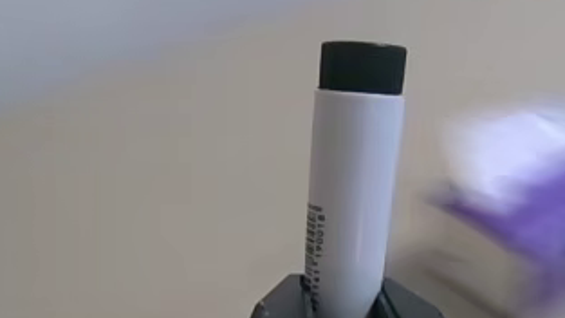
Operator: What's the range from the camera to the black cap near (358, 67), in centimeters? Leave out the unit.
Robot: 11
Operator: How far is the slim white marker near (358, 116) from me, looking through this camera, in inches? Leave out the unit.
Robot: 5
